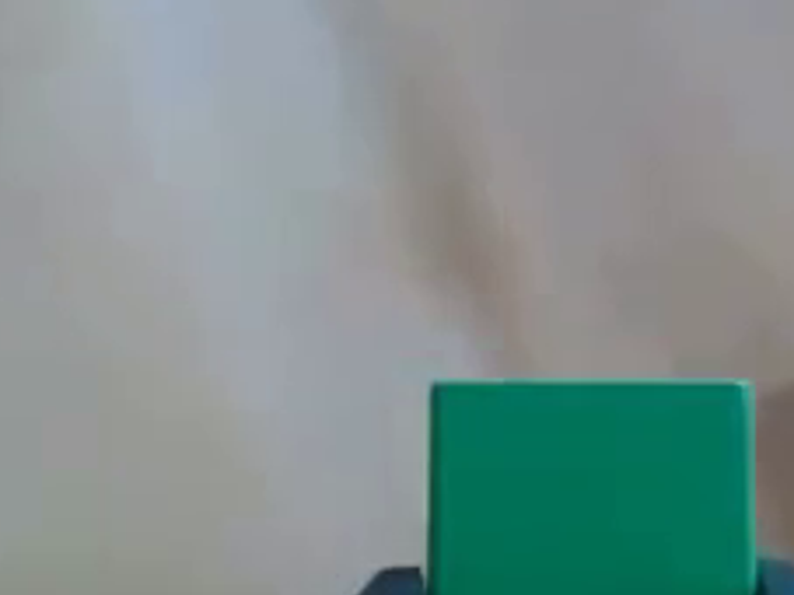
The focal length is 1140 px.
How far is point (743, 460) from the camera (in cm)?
10.0
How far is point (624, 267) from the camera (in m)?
0.160
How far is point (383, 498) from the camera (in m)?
0.152
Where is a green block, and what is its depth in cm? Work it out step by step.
Position in the image: (592, 575)
Edge pixels: (431, 594), (753, 594)
Apparent size = 753 − 431 = 322 px
Physical size ≈ 2.8 cm
Depth = focal length × physical size / apparent size = 1140 × 2.8 / 322 = 9.9 cm
